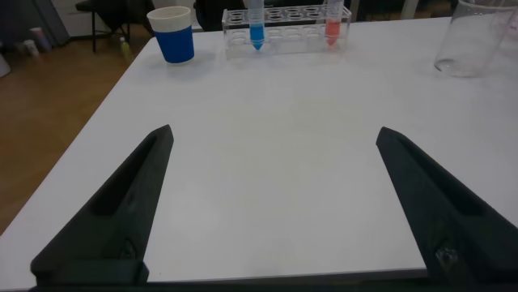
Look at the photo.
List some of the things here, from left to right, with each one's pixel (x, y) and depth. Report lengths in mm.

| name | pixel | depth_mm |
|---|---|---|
| yellow bottle | [126, 51] | 2145 |
| blue and white paper cup | [171, 27] | 452 |
| test tube with blue liquid | [254, 32] | 489 |
| clear plastic test tube rack | [299, 29] | 558 |
| test tube with red liquid | [330, 13] | 483 |
| clear plastic cup | [477, 28] | 371 |

